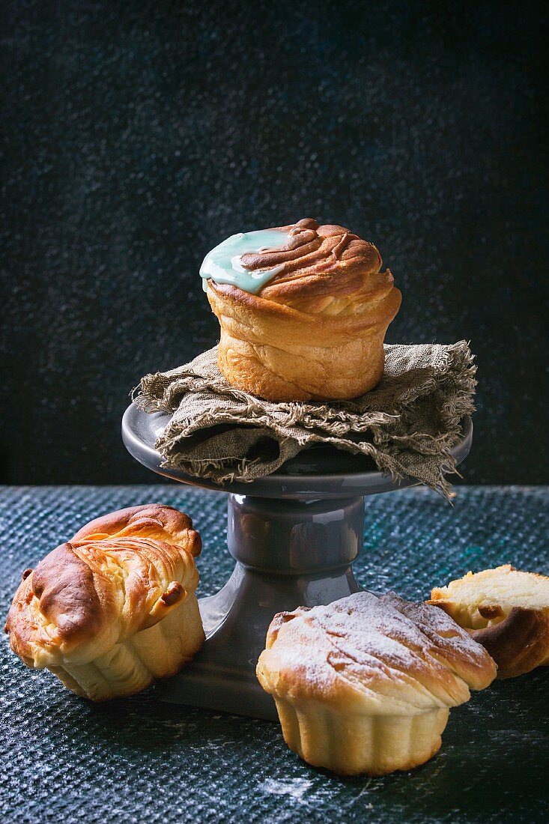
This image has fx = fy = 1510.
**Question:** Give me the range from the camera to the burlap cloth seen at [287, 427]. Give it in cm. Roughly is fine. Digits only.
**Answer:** 72

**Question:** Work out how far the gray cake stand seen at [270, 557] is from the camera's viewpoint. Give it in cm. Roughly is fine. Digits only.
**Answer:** 81

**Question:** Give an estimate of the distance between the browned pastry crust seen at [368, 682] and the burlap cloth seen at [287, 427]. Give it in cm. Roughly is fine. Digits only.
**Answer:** 13

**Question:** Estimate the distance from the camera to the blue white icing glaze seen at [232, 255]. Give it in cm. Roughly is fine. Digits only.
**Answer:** 77

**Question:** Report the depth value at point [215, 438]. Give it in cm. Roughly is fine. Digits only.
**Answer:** 73

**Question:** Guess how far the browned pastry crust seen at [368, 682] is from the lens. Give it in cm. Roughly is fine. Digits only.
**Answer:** 68

